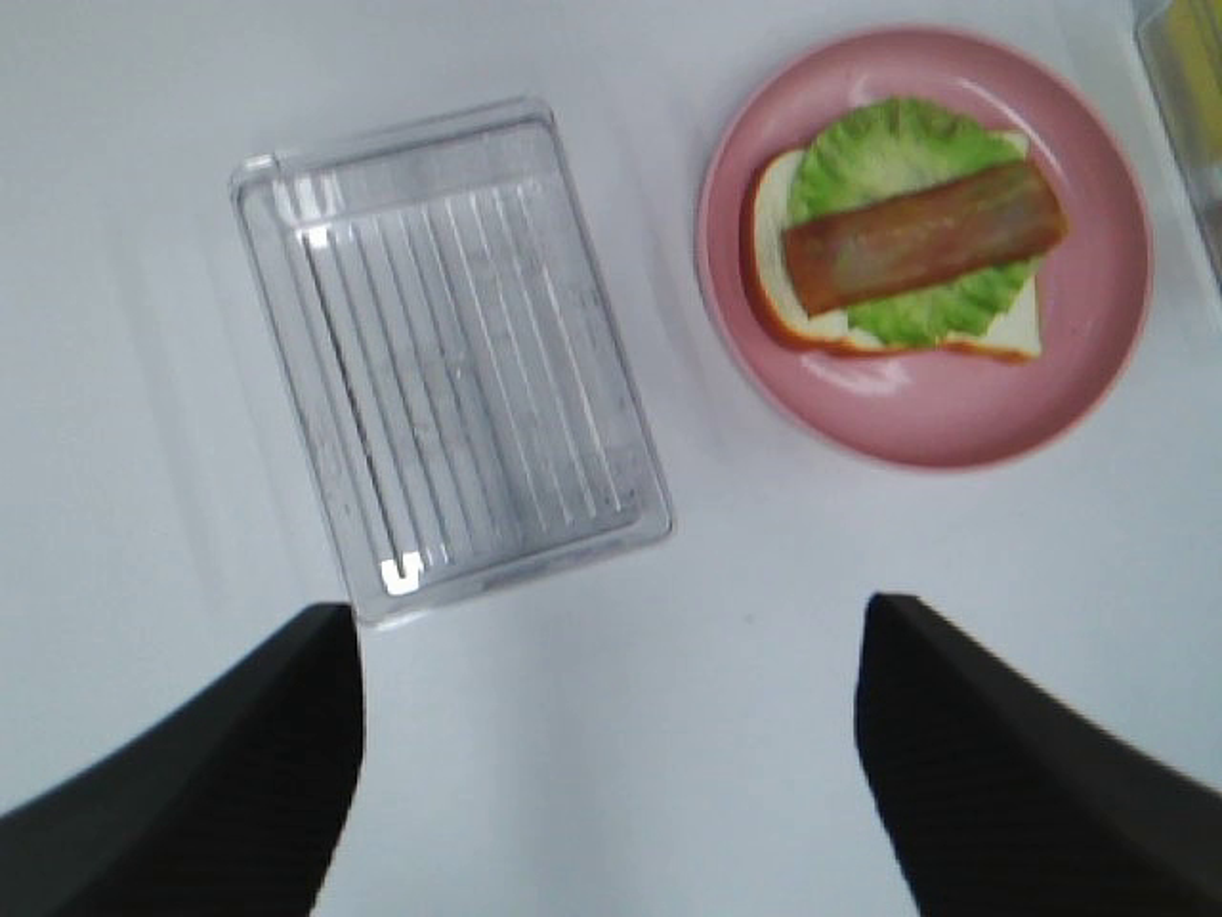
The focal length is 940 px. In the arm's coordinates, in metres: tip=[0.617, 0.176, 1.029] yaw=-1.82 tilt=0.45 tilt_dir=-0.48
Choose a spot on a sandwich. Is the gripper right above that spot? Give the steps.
Sandwich: pixel (898, 237)
Where the gripper would land: (517, 535)
Offset right in the picture ≈ 0.162 m
Offset up in the picture ≈ 0.133 m
Picture right, in the arm's axes = (cos(yaw), sin(yaw)) = (cos(-1.82), sin(-1.82)) = (-0.247, -0.969)
Picture up, in the arm's axes = (-sin(yaw), cos(yaw)) = (0.969, -0.247)
Move = offset right * picture right + offset up * picture up = 0.162 * (-0.247, -0.969) + 0.133 * (0.969, -0.247) = (0.089, -0.190) m
Goal = tip + move = (0.617, 0.176) + (0.089, -0.190) = (0.706, -0.014) m
Length of the move = sqrt(0.089^2 + (-0.190)^2) = 0.210 m
Lined up (within 0.02 m)? 0.210 >= 0.02, so no
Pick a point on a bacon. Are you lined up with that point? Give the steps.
Bacon: pixel (999, 214)
Where the gripper would land: (517, 535)
Offset right in the picture ≈ 0.207 m
Offset up in the picture ≈ 0.146 m
Picture right, in the arm's axes = (cos(yaw), sin(yaw)) = (cos(-1.82), sin(-1.82)) = (-0.247, -0.969)
Picture up, in the arm's axes = (-sin(yaw), cos(yaw)) = (0.969, -0.247)
Move = offset right * picture right + offset up * picture up = 0.207 * (-0.247, -0.969) + 0.146 * (0.969, -0.247) = (0.090, -0.237) m
Goal = tip + move = (0.617, 0.176) + (0.090, -0.237) = (0.707, -0.061) m
Length of the move = sqrt(0.090^2 + (-0.237)^2) = 0.254 m
Lined up (within 0.02 m)? 0.254 >= 0.02, so no
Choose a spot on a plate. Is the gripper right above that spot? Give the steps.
Plate: pixel (936, 409)
Where the gripper would land: (517, 535)
Offset right in the picture ≈ 0.193 m
Offset up in the picture ≈ 0.061 m
Picture right, in the arm's axes = (cos(yaw), sin(yaw)) = (cos(-1.82), sin(-1.82)) = (-0.247, -0.969)
Picture up, in the arm's axes = (-sin(yaw), cos(yaw)) = (0.969, -0.247)
Move = offset right * picture right + offset up * picture up = 0.193 * (-0.247, -0.969) + 0.061 * (0.969, -0.247) = (0.011, -0.202) m
Goal = tip + move = (0.617, 0.176) + (0.011, -0.202) = (0.628, -0.026) m
Length of the move = sqrt(0.011^2 + (-0.202)^2) = 0.202 m
Lined up (within 0.02 m)? 0.202 >= 0.02, so no
